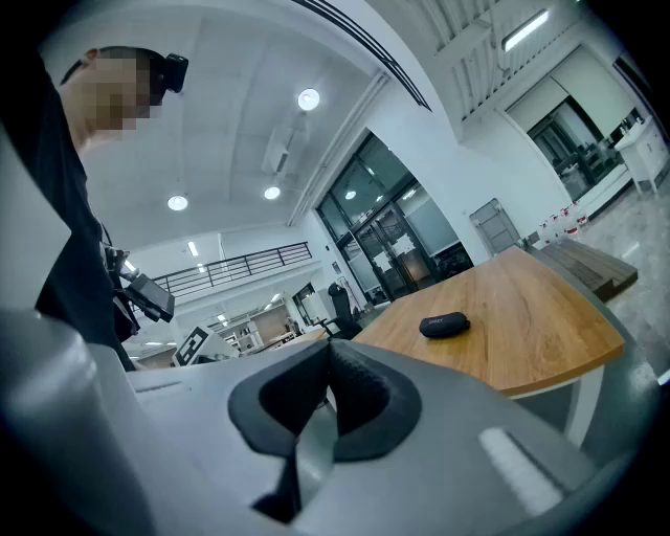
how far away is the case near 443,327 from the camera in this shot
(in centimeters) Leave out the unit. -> 38.3
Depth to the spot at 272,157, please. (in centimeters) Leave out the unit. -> 365.9
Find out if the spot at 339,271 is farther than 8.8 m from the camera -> Nope
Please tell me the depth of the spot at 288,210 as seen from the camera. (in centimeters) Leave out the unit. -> 617.4
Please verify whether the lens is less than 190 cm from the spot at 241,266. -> Nope
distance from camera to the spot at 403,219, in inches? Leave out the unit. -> 143.9
